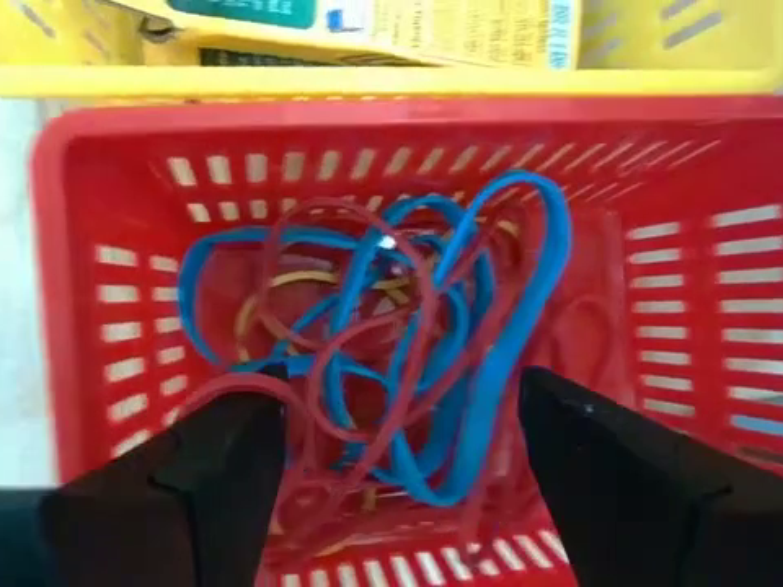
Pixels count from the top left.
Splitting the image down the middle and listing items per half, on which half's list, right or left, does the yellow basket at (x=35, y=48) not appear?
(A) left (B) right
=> B
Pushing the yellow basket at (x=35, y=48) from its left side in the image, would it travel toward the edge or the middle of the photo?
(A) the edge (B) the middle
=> B
